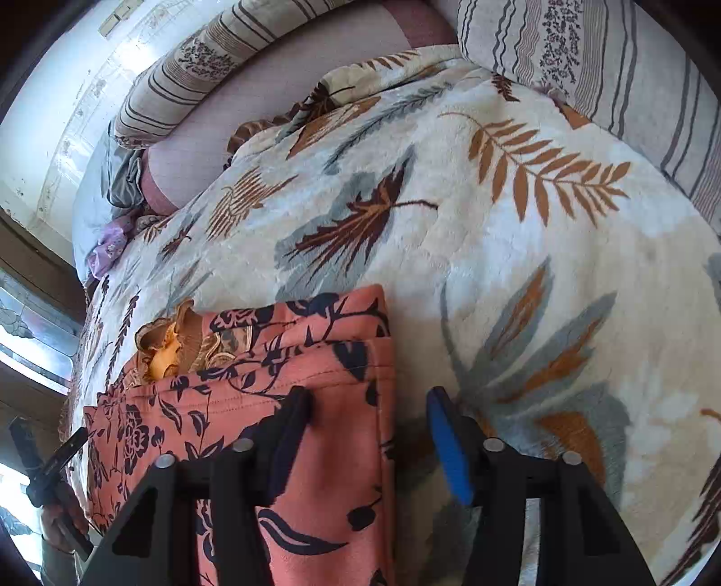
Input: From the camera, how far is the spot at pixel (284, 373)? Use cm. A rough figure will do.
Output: about 14 centimeters
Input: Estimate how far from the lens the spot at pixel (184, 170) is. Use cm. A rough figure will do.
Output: about 45 centimeters
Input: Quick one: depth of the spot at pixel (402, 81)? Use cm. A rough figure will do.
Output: about 32 centimeters
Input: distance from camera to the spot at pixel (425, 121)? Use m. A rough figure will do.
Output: about 0.23 meters
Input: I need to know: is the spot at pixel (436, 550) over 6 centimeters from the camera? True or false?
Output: true
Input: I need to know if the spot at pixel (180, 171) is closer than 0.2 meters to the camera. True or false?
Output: false
